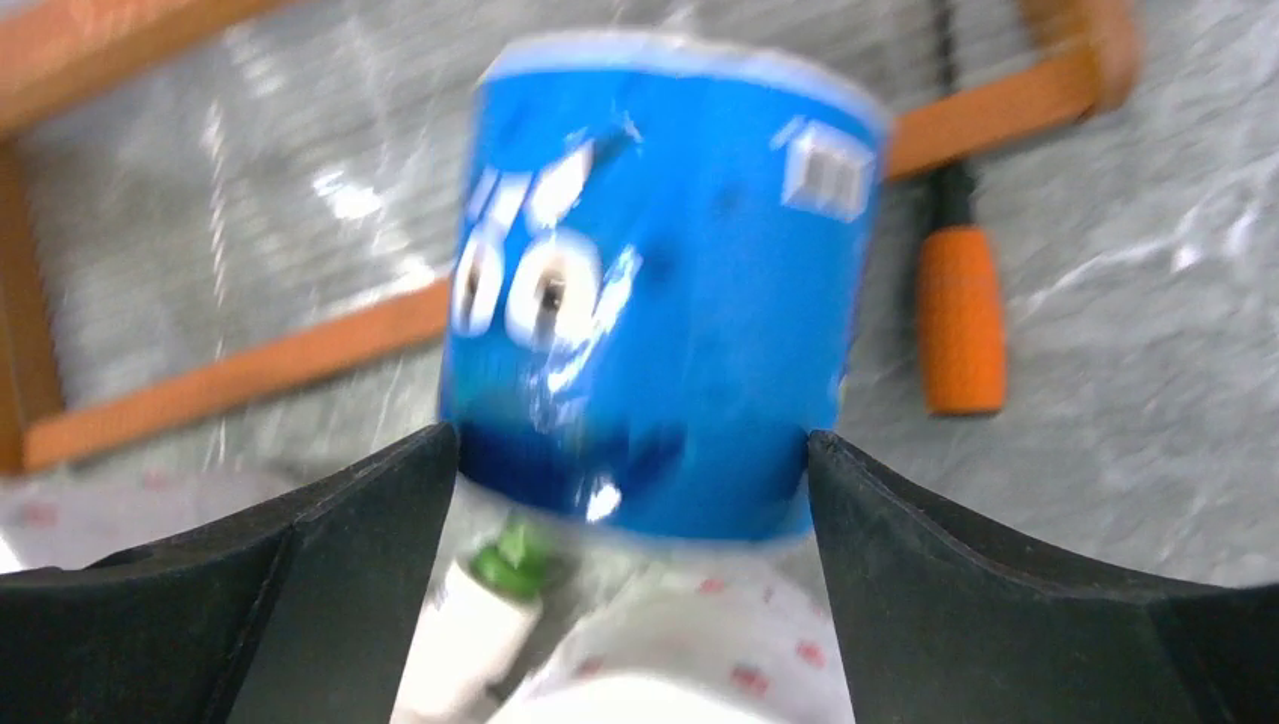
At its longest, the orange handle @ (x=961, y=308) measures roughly 6 centimeters.
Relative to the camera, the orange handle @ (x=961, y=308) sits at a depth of 22 centimeters.
